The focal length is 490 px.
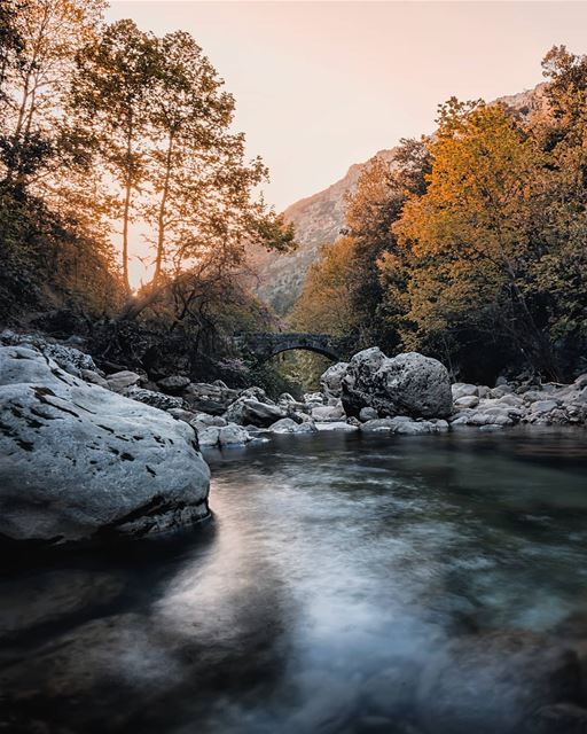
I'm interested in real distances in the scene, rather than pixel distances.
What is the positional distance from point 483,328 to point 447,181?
27.1 feet

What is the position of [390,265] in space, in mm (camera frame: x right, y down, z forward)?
(6046, -6332, 30688)

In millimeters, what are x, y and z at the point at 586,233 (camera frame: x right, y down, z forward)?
(10351, -4720, 17375)

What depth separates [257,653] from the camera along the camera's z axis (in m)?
2.90

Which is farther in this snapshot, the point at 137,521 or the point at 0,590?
the point at 137,521

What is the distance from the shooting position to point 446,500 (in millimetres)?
6633

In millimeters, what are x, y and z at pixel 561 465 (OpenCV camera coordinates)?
(4849, 1776, 8906)

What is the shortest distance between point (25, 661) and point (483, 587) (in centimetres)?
315

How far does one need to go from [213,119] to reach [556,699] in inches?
954

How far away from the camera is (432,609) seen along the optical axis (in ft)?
11.3

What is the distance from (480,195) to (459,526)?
66.5 feet

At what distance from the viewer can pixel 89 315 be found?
2036 centimetres

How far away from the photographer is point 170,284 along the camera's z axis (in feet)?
71.5

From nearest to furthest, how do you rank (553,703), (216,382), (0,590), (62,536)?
1. (553,703)
2. (0,590)
3. (62,536)
4. (216,382)

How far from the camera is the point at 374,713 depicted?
2.33 m

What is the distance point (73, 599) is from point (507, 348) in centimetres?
3023

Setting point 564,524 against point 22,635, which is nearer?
point 22,635

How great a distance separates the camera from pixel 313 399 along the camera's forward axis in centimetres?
3278

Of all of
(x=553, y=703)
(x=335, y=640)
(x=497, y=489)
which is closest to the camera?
(x=553, y=703)

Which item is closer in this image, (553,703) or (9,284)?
(553,703)

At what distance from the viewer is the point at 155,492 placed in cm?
514

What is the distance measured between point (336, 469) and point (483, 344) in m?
25.0

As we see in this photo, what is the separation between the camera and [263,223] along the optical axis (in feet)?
74.1
